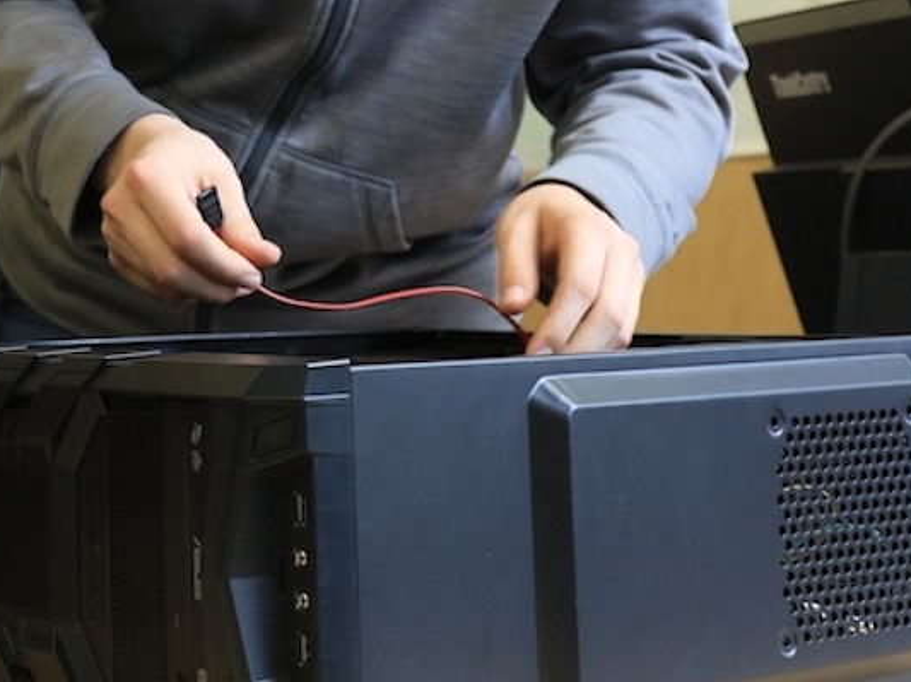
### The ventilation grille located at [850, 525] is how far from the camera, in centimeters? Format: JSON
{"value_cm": 159.8}

